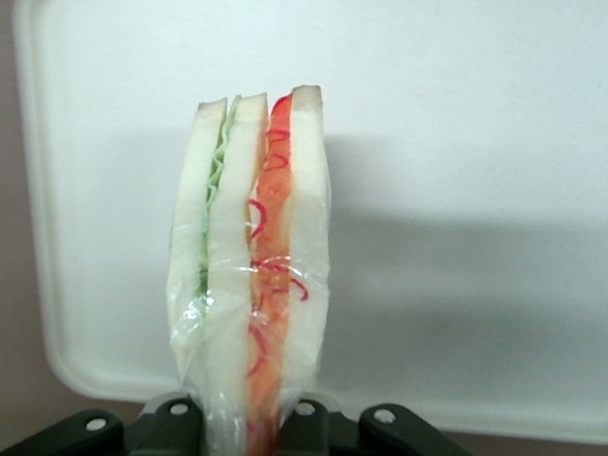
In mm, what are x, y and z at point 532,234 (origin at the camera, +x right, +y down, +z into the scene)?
(129, 3, 269)

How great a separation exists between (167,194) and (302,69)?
0.109 meters

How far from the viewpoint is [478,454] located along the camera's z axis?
305 millimetres

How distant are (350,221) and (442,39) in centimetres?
11.1

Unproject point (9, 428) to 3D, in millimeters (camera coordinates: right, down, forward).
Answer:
(-218, 149, 334)

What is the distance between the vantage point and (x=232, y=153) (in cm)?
14.1

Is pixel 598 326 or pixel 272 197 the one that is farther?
pixel 598 326

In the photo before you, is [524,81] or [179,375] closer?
[179,375]

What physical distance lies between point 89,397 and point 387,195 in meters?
0.248

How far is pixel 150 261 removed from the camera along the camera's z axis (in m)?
0.293

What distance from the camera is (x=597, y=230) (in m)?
0.266

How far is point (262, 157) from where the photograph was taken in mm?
142

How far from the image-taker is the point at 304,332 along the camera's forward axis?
0.119 metres

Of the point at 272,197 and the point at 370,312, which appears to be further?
the point at 370,312

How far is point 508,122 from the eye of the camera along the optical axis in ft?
0.841

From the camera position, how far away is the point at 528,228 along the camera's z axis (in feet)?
0.881

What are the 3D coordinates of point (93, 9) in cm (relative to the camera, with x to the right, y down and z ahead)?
(-12.1, -12.6, 26.0)

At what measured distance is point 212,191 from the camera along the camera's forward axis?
0.135m

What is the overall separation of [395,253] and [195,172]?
0.166 metres

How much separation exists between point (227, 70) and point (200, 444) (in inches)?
8.20

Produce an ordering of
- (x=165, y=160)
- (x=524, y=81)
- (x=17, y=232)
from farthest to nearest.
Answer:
(x=17, y=232), (x=165, y=160), (x=524, y=81)

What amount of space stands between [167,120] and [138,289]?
0.110 metres

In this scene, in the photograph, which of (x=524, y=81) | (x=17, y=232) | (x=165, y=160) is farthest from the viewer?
(x=17, y=232)
